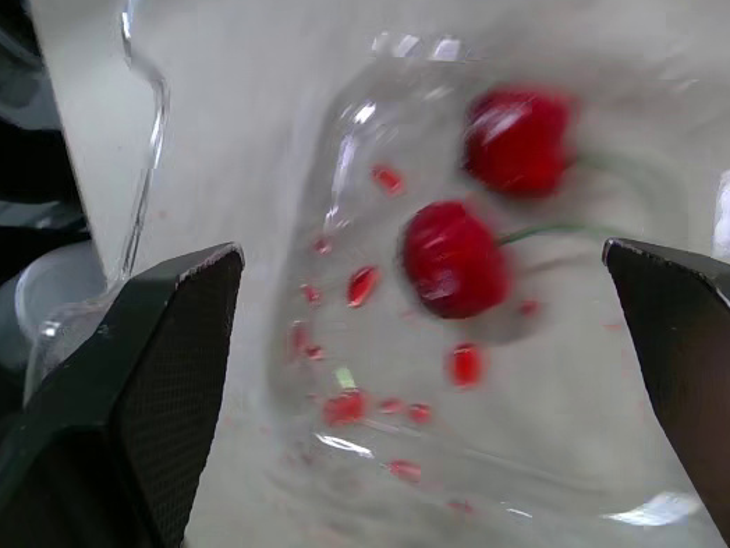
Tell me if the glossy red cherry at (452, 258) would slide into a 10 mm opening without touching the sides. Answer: No
